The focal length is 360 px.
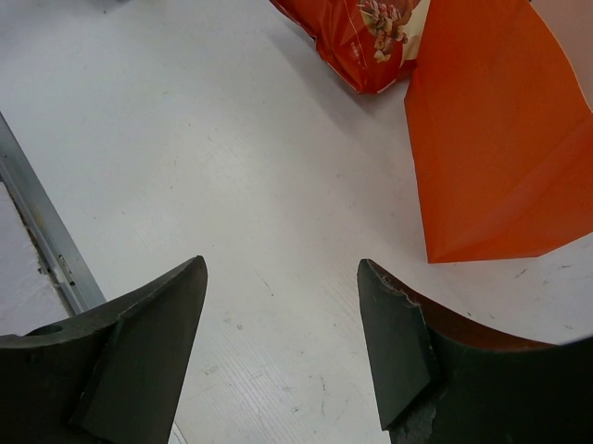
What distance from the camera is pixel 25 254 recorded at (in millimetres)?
439

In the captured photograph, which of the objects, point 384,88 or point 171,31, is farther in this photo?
point 171,31

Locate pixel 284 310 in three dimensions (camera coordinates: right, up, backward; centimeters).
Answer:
(-1.3, -8.8, -38.6)

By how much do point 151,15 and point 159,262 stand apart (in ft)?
1.27

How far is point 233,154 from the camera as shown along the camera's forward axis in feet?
1.48

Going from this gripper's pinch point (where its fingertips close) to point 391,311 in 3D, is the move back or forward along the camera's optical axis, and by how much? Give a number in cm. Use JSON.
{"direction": "back", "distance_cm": 4.8}

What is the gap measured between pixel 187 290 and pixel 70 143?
0.47 metres

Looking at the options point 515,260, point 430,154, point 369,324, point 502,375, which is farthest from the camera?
point 515,260

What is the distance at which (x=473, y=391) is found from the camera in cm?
5.7

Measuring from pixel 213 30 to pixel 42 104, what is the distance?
268mm

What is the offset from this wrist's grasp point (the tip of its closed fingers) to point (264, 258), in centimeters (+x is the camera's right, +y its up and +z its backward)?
(-3.0, -1.8, -25.7)

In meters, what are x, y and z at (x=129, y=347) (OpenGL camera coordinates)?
(-0.039, -0.028, -0.083)

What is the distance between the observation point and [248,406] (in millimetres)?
361

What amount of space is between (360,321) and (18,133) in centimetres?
52.5

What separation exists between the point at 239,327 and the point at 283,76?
325mm

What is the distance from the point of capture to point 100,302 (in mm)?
415

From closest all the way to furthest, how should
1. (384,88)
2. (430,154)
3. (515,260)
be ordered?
1. (430,154)
2. (515,260)
3. (384,88)

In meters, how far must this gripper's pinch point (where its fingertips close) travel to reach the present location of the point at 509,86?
0.15

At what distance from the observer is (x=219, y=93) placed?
48.3 cm

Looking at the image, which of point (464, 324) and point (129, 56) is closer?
point (464, 324)

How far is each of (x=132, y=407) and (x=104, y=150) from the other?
47.0 centimetres

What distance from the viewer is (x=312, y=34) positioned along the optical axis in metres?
0.39

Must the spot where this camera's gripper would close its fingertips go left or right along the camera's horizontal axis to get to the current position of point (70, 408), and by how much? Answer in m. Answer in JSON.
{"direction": "left", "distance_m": 0.034}

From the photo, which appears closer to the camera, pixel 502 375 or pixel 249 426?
pixel 502 375

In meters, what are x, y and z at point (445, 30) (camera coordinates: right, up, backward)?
(0.112, 0.148, -0.271)

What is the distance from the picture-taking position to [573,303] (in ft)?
1.17

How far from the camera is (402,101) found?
1.467 feet
